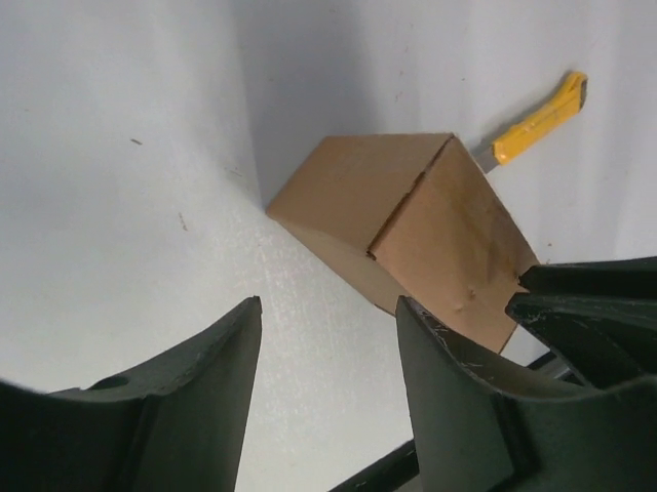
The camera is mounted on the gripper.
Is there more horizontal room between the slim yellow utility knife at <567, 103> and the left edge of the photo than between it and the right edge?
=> Yes
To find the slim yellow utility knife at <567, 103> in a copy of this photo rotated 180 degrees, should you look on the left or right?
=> Left
